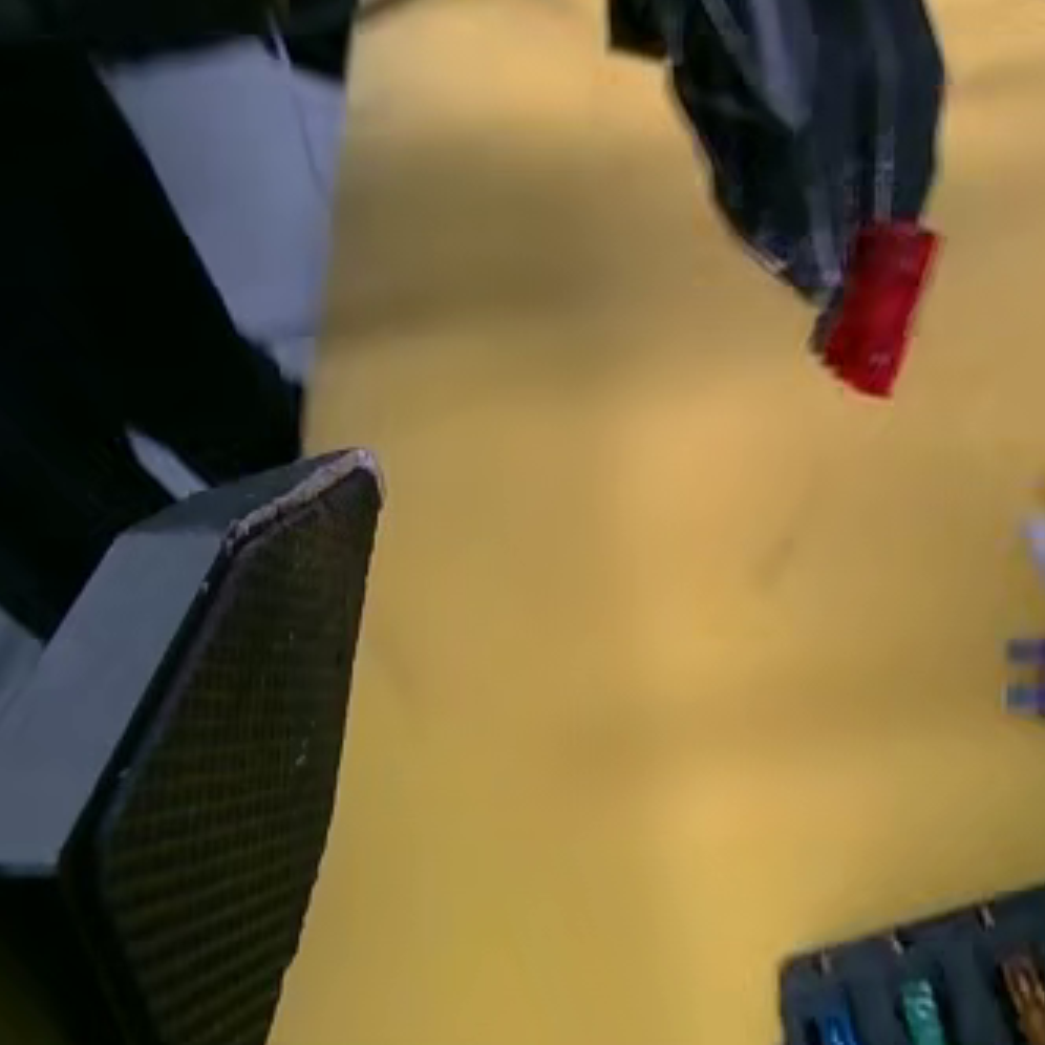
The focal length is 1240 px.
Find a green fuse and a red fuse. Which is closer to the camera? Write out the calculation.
Green fuse: at (920, 1002), depth ≈ 18.8 cm
Red fuse: at (870, 322), depth ≈ 13.6 cm
Depths: 13.6 < 18.8
Closer: red fuse
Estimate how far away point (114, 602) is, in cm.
7.0
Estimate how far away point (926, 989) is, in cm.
18.9
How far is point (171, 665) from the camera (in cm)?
6.6
